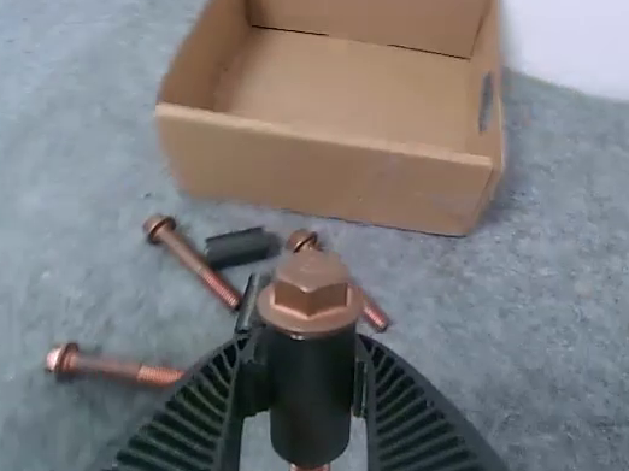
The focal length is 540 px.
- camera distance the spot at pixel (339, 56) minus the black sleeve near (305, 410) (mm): 309
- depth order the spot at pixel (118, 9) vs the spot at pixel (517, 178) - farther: spot at pixel (118, 9)
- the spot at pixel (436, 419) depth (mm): 98
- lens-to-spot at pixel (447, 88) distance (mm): 412
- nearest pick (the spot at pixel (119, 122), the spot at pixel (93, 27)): spot at pixel (119, 122)
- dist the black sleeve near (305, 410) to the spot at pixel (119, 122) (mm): 318
